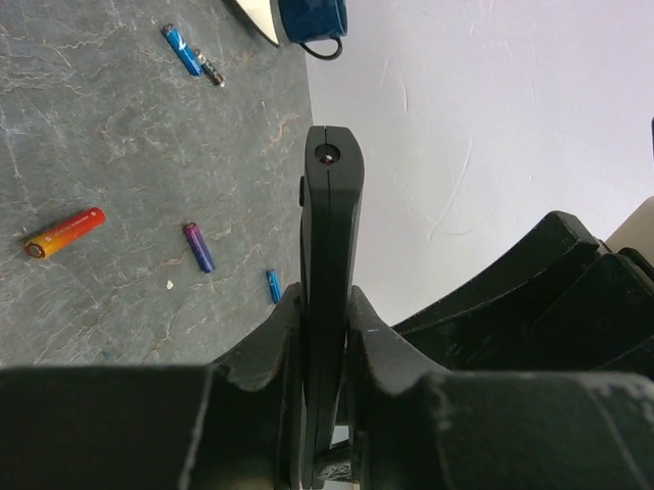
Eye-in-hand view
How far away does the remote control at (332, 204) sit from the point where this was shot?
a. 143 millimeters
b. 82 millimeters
b.
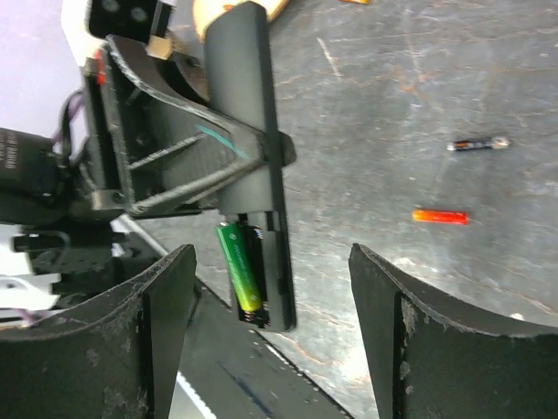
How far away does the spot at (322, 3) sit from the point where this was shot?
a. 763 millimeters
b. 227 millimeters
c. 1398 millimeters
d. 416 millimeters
d.
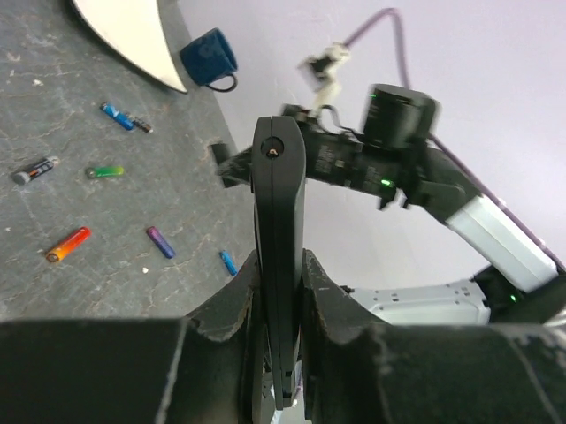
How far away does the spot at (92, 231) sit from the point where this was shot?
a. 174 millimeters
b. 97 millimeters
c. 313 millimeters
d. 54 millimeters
c.
